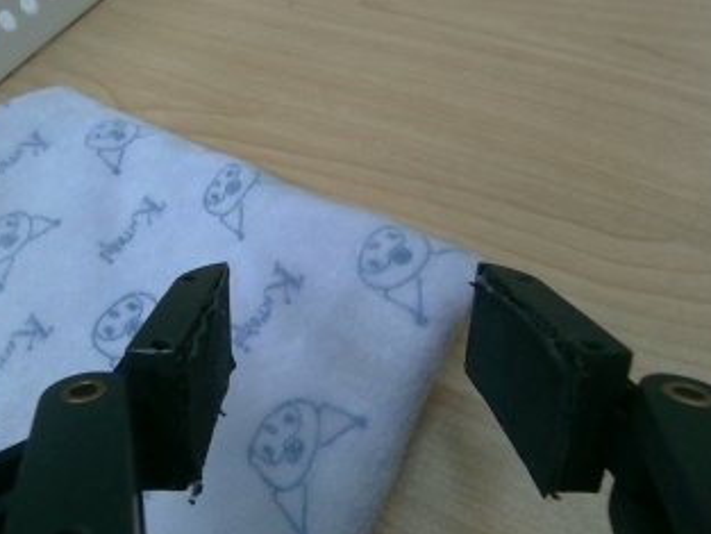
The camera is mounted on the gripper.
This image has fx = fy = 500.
**distance camera point 519,212
(Unit: centimeters) Tell me briefly.**
Roughly 16.9cm from the viewpoint.

**Ranking point 121,187 and point 330,353 by distance from the camera, which comes out farther? Tell me briefly.**
Point 121,187, I'd say.

**Is the gap between the camera and point 164,185 smaller than 20cm? (yes/no)**
yes

